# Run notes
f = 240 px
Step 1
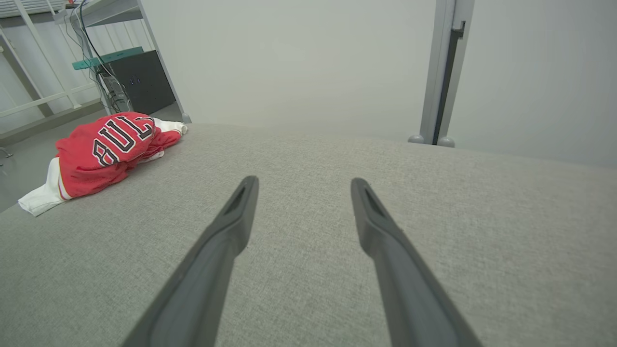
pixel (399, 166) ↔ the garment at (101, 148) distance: 0.42 metres
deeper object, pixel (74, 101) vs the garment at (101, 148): pixel (74, 101)
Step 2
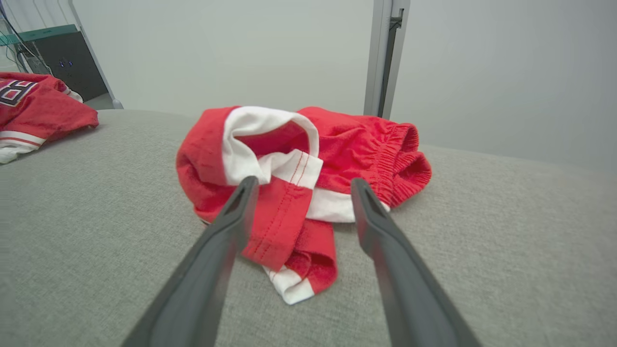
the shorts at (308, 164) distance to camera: 0.16 metres
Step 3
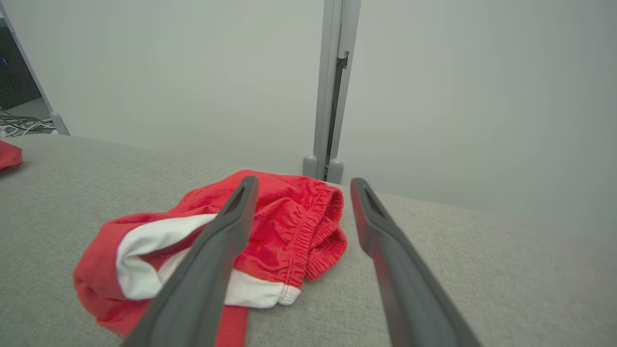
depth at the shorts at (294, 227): 0.21 metres
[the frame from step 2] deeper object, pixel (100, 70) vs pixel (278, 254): pixel (100, 70)
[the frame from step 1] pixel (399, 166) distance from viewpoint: 0.29 metres
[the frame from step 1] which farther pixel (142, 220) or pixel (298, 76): pixel (298, 76)
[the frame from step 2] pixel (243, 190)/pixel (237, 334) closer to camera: pixel (243, 190)
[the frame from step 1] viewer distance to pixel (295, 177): 0.29 metres
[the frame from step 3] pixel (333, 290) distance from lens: 0.20 metres
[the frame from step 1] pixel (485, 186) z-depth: 0.24 metres
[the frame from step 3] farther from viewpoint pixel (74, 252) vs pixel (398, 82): pixel (398, 82)
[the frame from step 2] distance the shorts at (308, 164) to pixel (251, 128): 0.05 metres
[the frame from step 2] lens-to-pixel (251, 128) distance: 0.12 metres
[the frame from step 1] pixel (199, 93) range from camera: 0.92 metres
